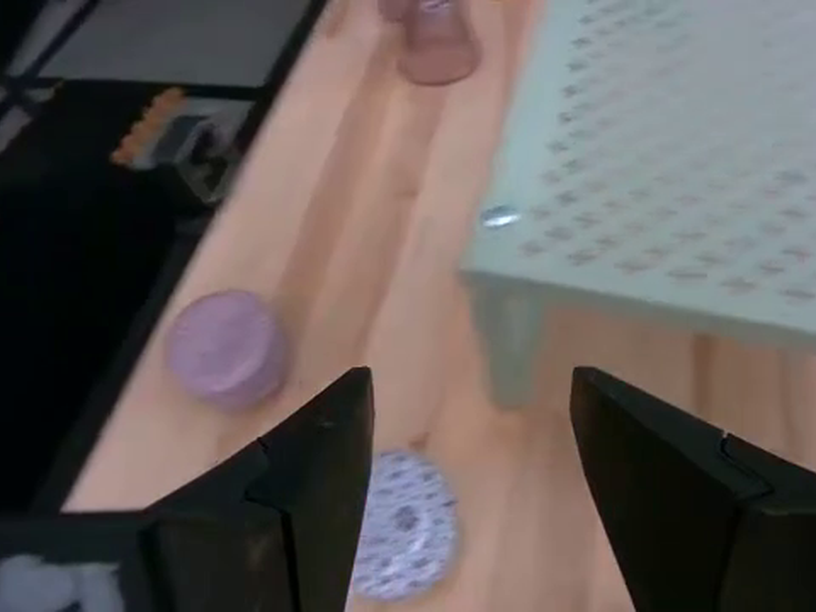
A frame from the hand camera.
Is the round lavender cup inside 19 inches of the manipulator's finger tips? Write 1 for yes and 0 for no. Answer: 1
